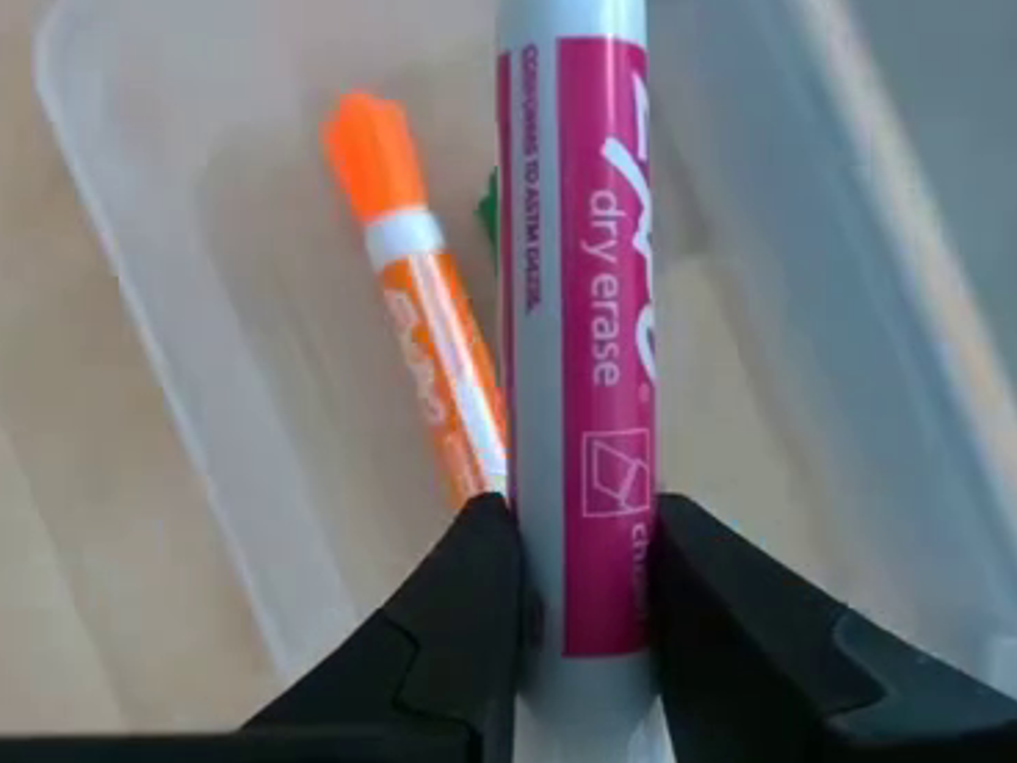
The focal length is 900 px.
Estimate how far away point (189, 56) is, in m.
0.210
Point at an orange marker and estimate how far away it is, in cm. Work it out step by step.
Position in the image: (415, 316)
Opposite edges: (387, 306), (457, 281)
Span in pixels = √((457 − 387)² + (306 − 281)²) = 74 px
Real span ≈ 1.6 cm
Distance from the camera = focal length × real span / span in pixels = 900 × 1.6 / 74 = 19.5 cm
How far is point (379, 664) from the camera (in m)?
0.066
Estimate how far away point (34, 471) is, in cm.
19.9
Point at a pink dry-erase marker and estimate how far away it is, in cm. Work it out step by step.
Position in the image: (576, 316)
Opposite edges: (504, 361), (653, 359)
Span in pixels = √((653 − 504)² + (361 − 359)²) = 149 px
Real span ≈ 1.6 cm
Distance from the camera = focal length × real span / span in pixels = 900 × 1.6 / 149 = 9.7 cm
